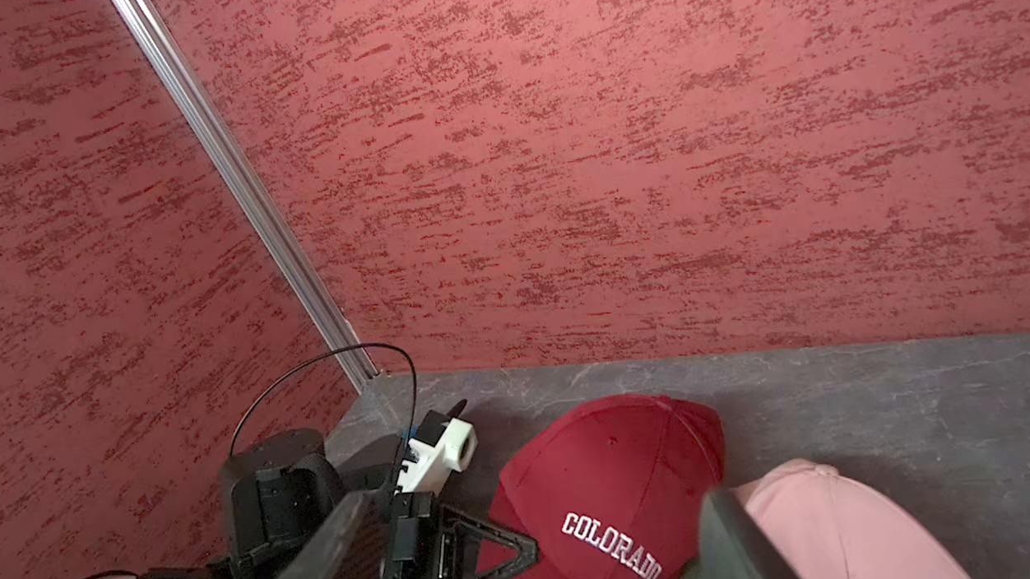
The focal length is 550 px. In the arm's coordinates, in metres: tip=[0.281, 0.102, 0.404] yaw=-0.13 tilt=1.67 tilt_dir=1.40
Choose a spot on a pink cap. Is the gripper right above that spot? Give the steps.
Pink cap: at (884, 578)
Spot straight below the gripper: below the image
Gap right in the image ≈ 0.108 m
Gap up in the image ≈ 0.196 m
Image right, in the arm's axes = (cos(yaw), sin(yaw)) = (cos(-0.13), sin(-0.13)) = (0.992, -0.130)
Image up, in the arm's axes = (-sin(yaw), cos(yaw)) = (0.130, 0.992)
Move = gap right · image right + gap up · image up = 0.108 · (0.992, -0.130) + 0.196 · (0.130, 0.992) = (0.133, 0.180) m
Goal = tip + move = (0.281, 0.102) + (0.133, 0.180) = (0.414, 0.282) m
Length of the move = √(0.133² + 0.180²) = 0.224 m
Lined up (within 0.02 m)? 0.224 ≥ 0.02, so no
